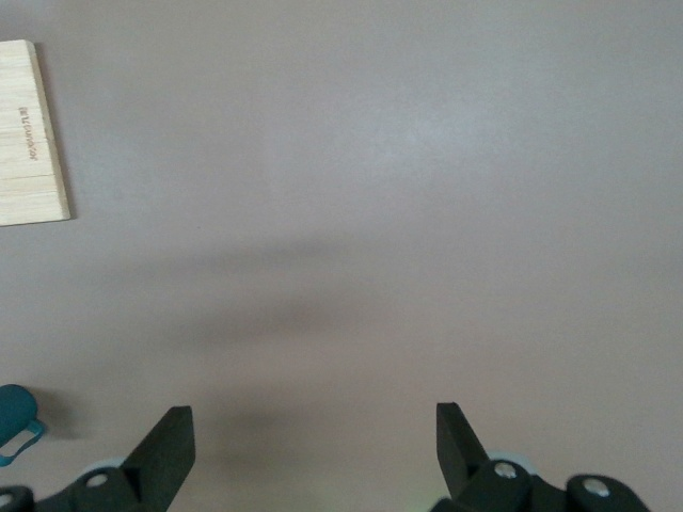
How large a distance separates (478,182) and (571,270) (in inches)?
7.29

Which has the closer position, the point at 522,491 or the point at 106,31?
the point at 522,491

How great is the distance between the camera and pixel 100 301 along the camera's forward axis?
616mm

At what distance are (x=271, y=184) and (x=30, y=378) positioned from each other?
0.50 m

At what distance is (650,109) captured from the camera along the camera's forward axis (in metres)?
0.54

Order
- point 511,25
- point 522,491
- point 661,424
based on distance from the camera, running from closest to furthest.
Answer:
1. point 522,491
2. point 511,25
3. point 661,424

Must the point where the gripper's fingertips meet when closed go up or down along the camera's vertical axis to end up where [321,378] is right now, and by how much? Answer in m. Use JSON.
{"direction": "down", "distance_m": 0.124}

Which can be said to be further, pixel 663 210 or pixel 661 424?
pixel 661 424

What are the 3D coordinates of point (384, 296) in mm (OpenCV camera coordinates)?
(59, 56, 600)

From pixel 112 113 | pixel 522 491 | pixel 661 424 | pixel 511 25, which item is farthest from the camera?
pixel 661 424

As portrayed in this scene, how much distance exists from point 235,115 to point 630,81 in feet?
1.71

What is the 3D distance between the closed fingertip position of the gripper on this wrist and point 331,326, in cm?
45.1

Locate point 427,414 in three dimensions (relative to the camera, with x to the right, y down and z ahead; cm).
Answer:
(12.8, 24.2, 63.5)

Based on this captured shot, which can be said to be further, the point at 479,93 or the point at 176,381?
the point at 176,381

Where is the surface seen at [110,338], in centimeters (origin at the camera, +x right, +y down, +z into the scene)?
(-35.8, 12.4, 62.8)

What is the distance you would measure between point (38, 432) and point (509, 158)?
31.36 inches

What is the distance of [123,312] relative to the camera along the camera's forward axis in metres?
0.62

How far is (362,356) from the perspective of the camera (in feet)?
2.03

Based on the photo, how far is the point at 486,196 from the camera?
1.863ft

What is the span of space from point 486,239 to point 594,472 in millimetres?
418

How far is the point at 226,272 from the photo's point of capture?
60.1 centimetres

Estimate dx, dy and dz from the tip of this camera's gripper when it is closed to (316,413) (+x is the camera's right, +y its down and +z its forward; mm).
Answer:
(-32, 182, 477)

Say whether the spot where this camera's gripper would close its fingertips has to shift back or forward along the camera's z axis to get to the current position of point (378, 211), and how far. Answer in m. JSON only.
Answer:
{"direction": "forward", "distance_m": 0.413}

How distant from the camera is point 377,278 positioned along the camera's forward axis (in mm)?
596

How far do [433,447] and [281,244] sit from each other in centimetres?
39.6

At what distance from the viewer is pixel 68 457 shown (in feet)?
2.20

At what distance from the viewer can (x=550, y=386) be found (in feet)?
2.03
